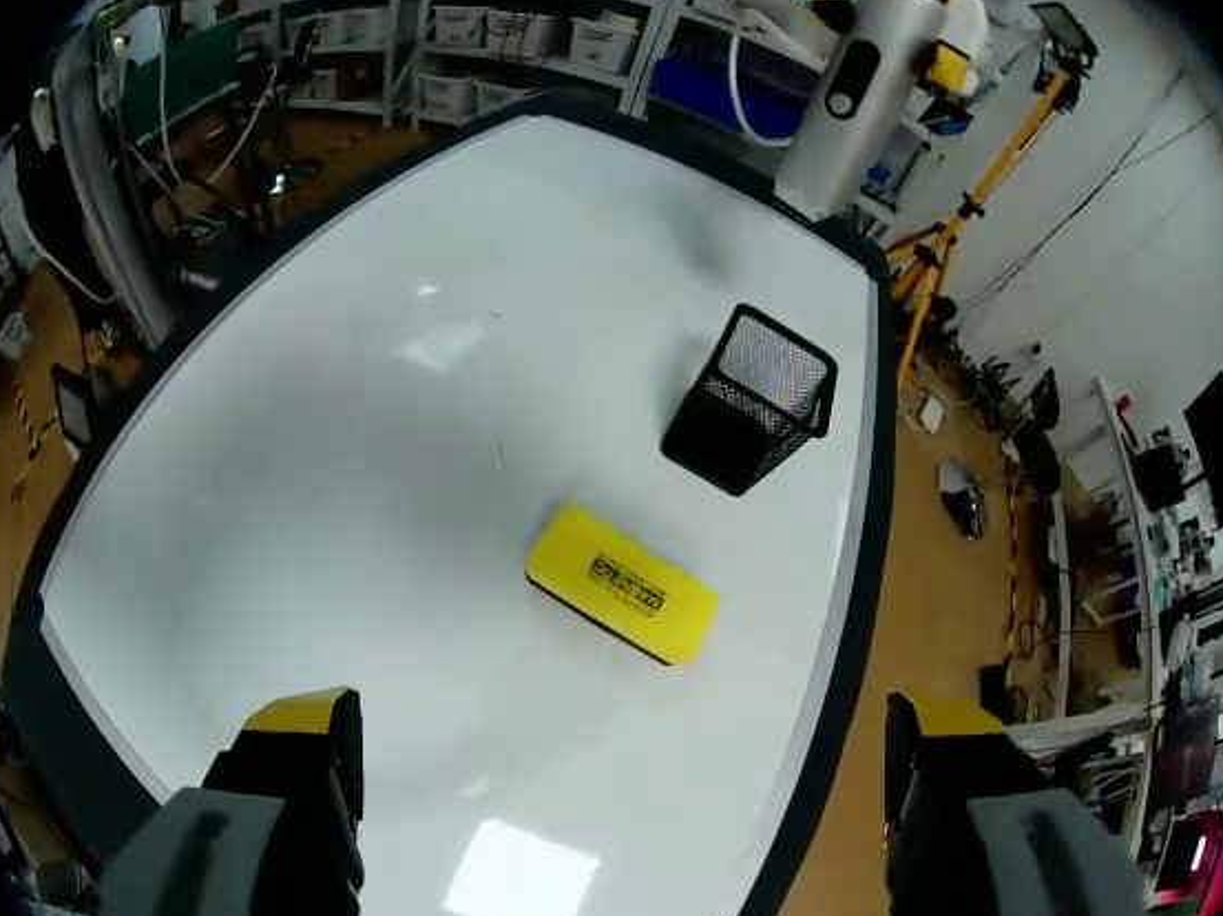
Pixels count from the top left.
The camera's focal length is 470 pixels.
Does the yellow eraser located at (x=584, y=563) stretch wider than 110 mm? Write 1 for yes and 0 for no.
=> 0
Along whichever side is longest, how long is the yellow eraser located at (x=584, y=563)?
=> about 108 mm
